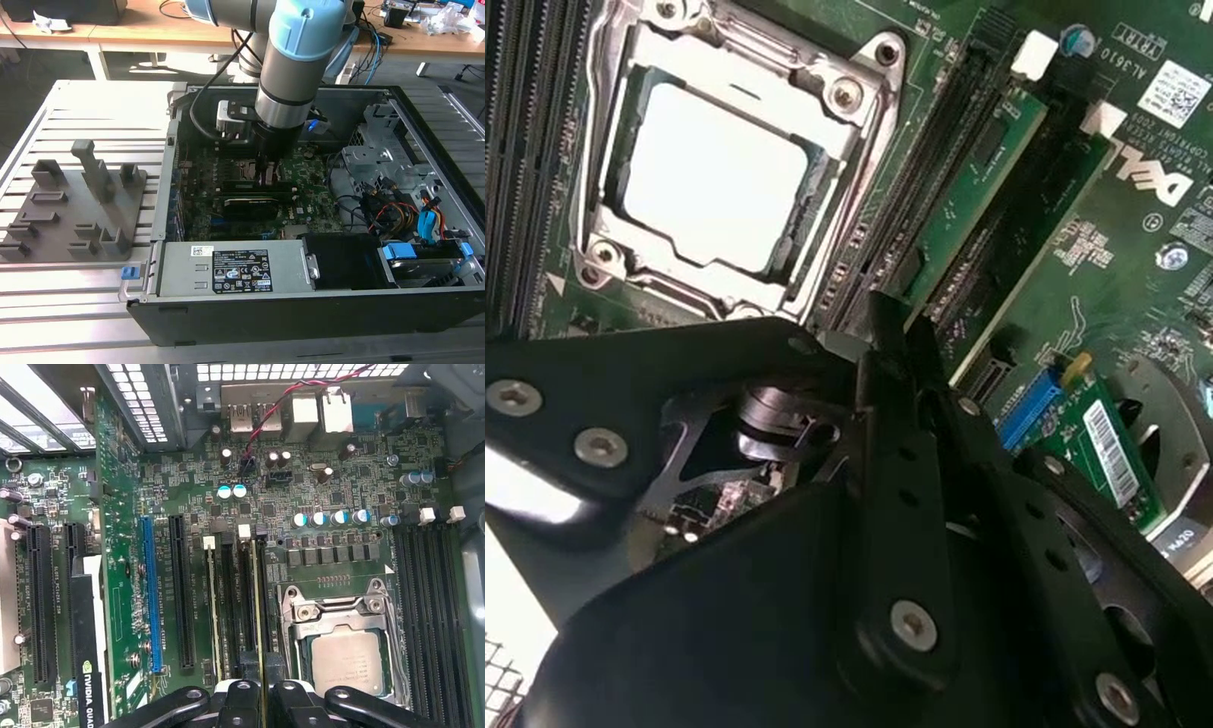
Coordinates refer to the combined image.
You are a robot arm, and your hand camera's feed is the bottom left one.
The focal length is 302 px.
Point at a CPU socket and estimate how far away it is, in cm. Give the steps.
Position in the image: (344, 652)
Endpoints: (285, 652), (399, 641)
Size in the image = sqrt((399 - 285)**2 + (652 - 641)**2) = 115 px
Real size ~ 7.4 cm
Depth = focal length * real size / size in the image = 302 * 7.4 / 115 = 19.4 cm
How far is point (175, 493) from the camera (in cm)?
18.8
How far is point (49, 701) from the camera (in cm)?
17.4
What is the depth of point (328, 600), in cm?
18.7
